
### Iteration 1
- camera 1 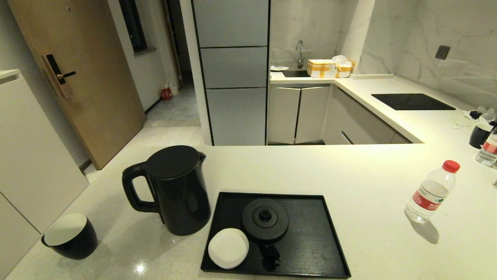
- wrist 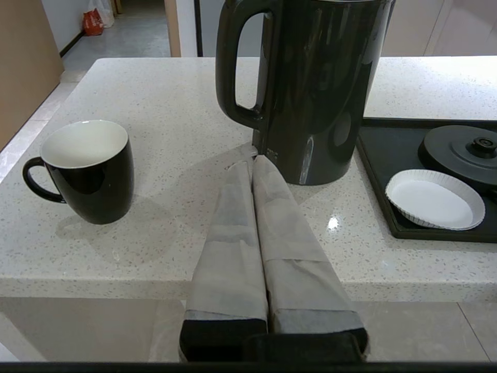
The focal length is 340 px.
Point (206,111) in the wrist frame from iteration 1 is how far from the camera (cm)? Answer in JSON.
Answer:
{"value_cm": 56.7}

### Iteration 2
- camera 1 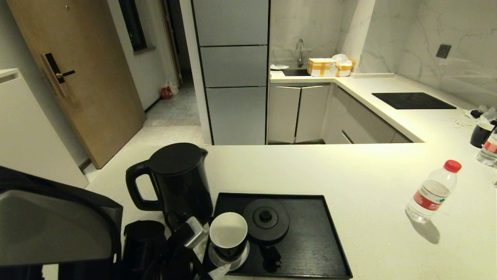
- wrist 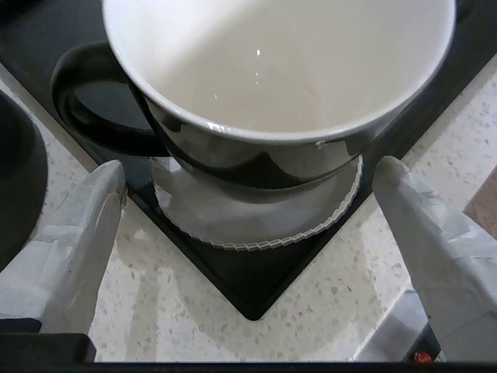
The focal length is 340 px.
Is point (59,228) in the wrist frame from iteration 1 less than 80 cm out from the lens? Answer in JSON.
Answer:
{"value": true}
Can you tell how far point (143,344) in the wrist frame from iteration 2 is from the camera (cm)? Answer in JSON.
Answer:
{"value_cm": 15.7}
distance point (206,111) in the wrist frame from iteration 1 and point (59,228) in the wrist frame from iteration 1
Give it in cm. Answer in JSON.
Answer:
{"value_cm": 30.2}
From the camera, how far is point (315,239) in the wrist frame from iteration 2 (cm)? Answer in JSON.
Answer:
{"value_cm": 16.2}
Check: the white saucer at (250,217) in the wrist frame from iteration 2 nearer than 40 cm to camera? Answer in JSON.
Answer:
{"value": true}
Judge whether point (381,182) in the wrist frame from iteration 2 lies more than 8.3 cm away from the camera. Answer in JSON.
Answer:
{"value": true}
